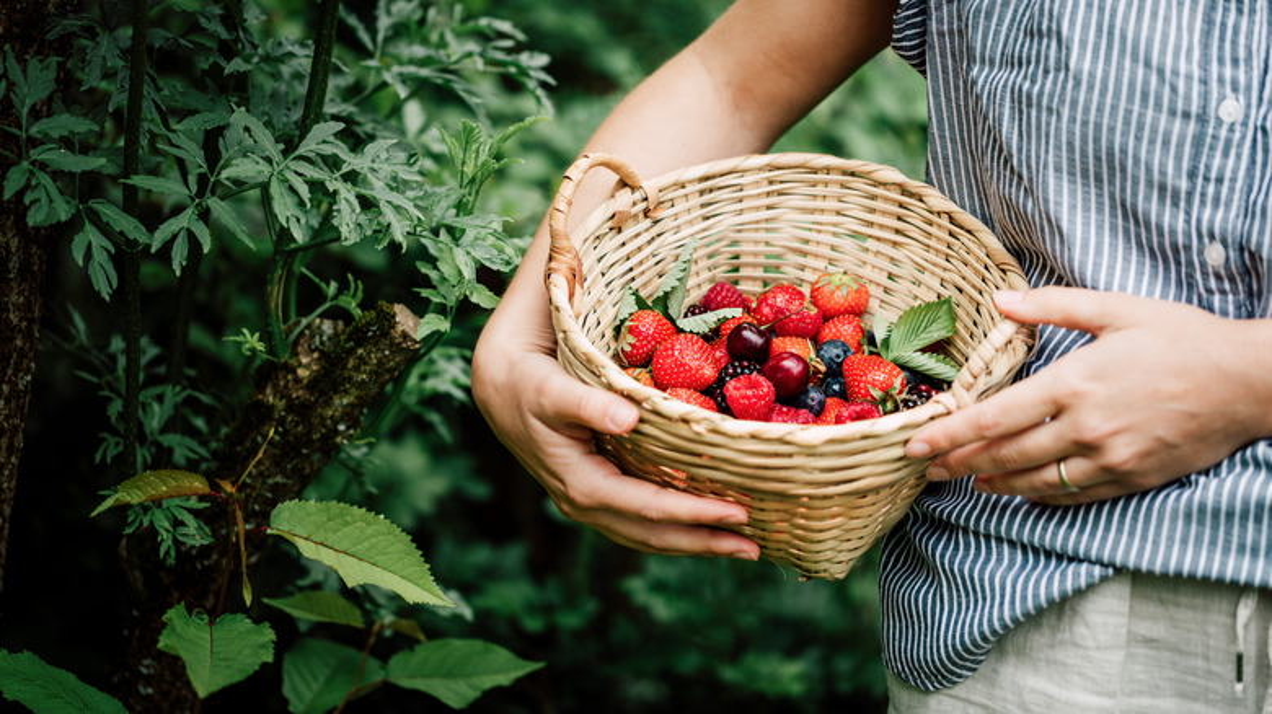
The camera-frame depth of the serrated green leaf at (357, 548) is 0.545 metres.
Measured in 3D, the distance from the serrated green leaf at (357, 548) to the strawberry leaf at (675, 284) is 0.224 metres.
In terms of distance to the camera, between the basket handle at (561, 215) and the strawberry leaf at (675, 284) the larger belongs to the strawberry leaf.
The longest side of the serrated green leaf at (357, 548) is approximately 0.088 metres.
